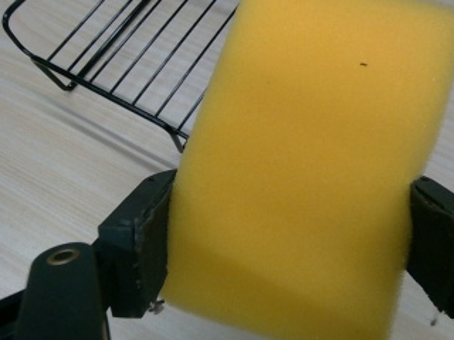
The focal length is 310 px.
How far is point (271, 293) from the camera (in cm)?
8.4
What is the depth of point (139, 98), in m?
0.239
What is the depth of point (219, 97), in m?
0.090
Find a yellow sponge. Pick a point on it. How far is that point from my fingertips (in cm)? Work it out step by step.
Where the fingertips would meet: pixel (280, 187), depth ~ 11.2 cm
Yellow sponge: pixel (309, 145), depth ~ 8.7 cm
Forward = object depth - fingertip depth = 8.7 - 11.2 = -2.5 cm
Right of the fingertips ~ 0.6 cm
Down from the fingertips ~ -1.3 cm
Distance = sqrt(forward**2 + right**2 + down**2) = sqrt((-2.5)**2 + 0.6**2 + (-1.3)**2) = 2.9 cm
